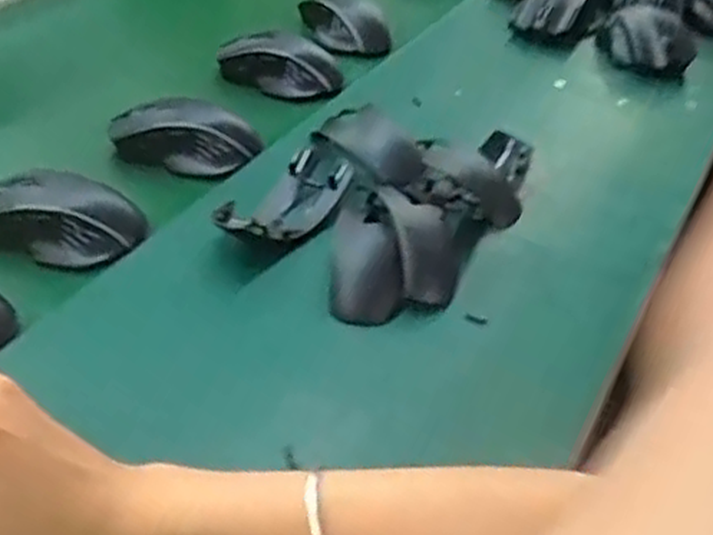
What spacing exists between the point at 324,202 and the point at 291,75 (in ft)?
0.662

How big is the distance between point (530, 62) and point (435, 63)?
102 mm

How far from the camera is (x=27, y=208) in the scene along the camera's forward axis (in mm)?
539

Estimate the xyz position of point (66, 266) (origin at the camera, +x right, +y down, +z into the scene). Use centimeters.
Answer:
(-19.0, -0.1, 55.0)

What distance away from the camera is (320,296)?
52.6 centimetres

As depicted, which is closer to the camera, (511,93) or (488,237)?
(488,237)

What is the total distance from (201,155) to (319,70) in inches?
6.67

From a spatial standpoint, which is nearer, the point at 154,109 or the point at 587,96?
the point at 154,109

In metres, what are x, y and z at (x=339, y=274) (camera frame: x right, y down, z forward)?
(-0.011, 0.004, 0.534)

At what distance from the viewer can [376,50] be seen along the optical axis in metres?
0.876

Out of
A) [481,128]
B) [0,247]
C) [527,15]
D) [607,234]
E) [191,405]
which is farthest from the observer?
[527,15]

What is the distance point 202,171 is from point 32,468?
0.356 metres

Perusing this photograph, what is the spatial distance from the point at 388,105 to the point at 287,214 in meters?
0.207

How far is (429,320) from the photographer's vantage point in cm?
52.3

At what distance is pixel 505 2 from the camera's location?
3.089 ft

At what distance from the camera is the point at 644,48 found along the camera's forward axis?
2.707 ft

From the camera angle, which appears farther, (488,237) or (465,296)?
(488,237)

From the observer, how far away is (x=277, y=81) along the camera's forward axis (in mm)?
753

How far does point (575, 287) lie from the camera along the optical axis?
566 millimetres

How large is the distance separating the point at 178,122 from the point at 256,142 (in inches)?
2.44

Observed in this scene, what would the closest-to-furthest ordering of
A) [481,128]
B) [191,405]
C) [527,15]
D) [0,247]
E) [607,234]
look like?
[191,405]
[0,247]
[607,234]
[481,128]
[527,15]

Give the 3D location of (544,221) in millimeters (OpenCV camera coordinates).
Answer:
(133, -33, 614)

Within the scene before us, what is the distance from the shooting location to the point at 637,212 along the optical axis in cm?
64.0
